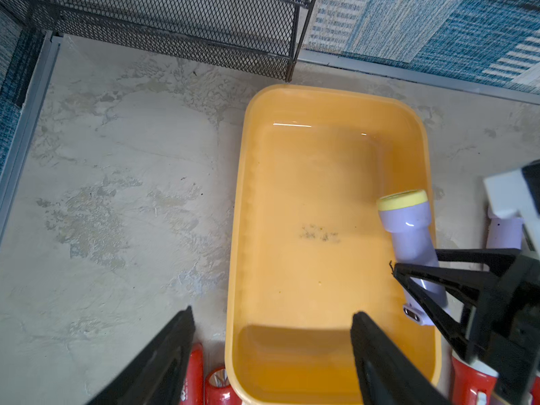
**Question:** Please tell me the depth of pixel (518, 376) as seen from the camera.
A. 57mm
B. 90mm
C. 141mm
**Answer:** C. 141mm

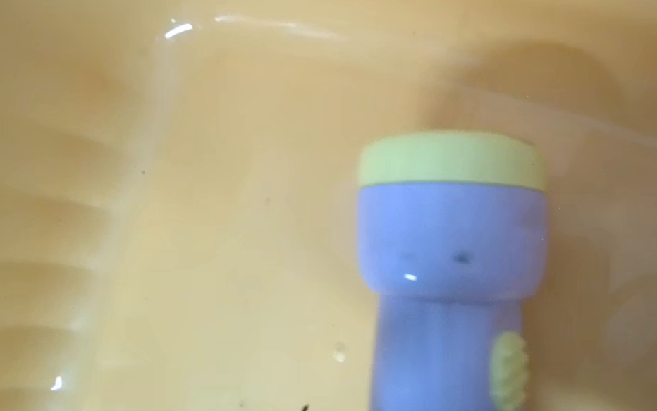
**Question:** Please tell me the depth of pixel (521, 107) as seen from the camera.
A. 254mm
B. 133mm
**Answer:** B. 133mm

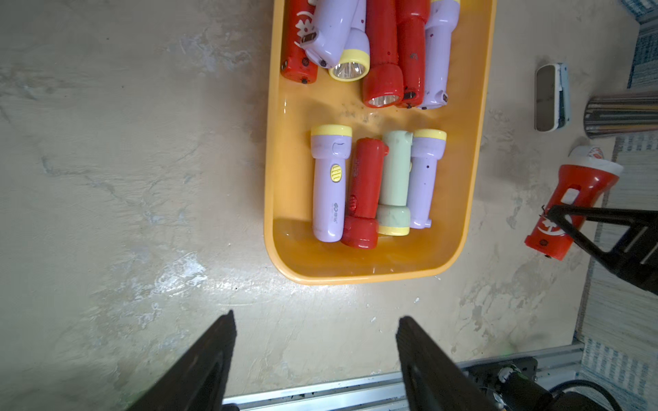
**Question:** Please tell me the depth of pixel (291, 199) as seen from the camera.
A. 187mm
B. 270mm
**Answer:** B. 270mm

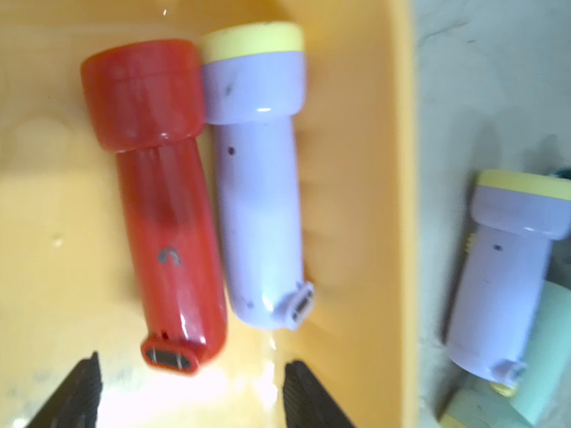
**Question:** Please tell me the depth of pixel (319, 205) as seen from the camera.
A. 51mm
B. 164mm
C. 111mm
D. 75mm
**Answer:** B. 164mm

